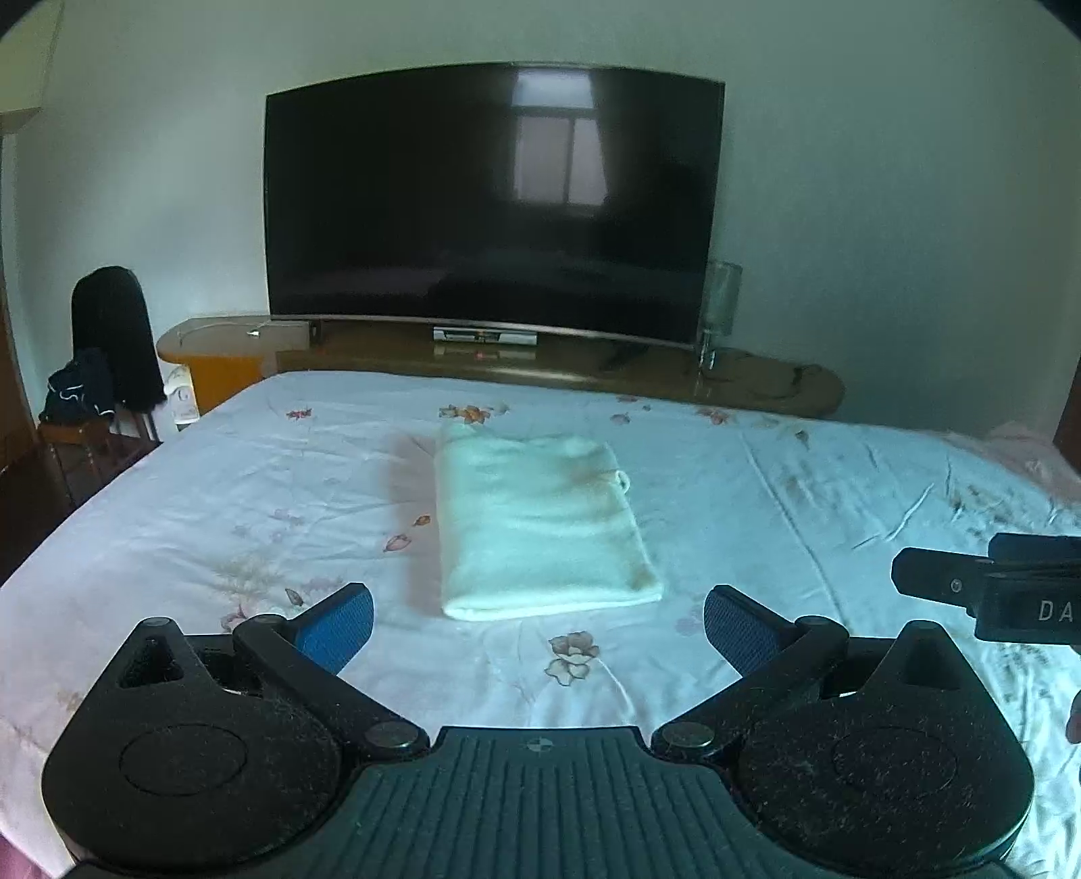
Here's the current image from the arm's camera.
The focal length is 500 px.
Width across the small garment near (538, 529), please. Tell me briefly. That'd be about 17.6 cm.
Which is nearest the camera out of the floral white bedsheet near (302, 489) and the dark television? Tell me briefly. Pretty sure it's the floral white bedsheet.
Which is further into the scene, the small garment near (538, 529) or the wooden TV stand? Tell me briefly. the wooden TV stand
